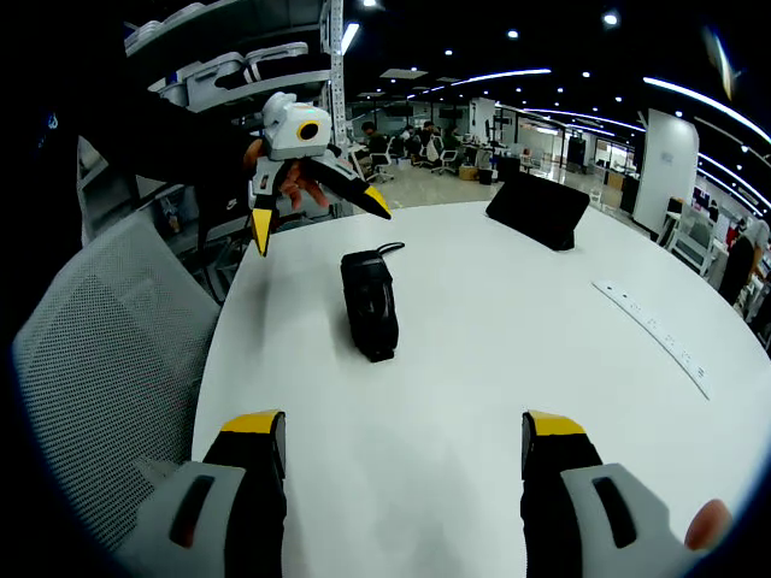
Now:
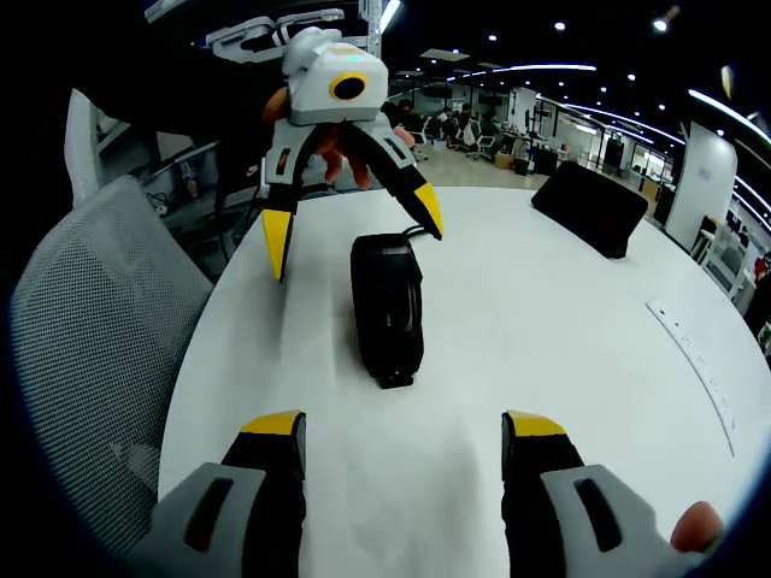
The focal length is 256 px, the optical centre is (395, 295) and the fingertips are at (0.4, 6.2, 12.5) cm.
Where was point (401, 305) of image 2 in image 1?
[381, 299]
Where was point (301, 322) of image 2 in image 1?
[304, 327]
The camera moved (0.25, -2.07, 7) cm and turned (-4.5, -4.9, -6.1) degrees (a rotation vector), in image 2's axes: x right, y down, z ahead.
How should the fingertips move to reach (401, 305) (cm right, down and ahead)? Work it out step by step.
Same point in image 1: (381, 299)
Lens distortion: small
Without the rotation = (381, 299) rotated by (4.5, 4.9, 6.1) degrees = (404, 279)
Shift in y = 279 - 305 = -26 px
Pixels from centre = 279 - 295 = -16 px
Depth = (focal length · move down - pixels from centre · move ahead) / shift = (256 · (-2.07) - (-16) · 7) / (-26) = (-529.92 - (-112)) / (-26) = -417.92 / (-26) = 16.1 cm
Right of the camera = (x - centre x) · depth / focal length = (401 - 395) · 16.1 / 256 = 0.4 cm
Down from the camera = (y - centre y) · depth / focal length = (305 - 295) · 16.1 / 256 = 0.6 cm
From the fingertips = (right, down, depth) - fingertips = (0.4, 0.6, 16.1) - (0.4, 6.2, 12.5) = (0.0, -5.6, 3.6) cm
Between the fingers? no
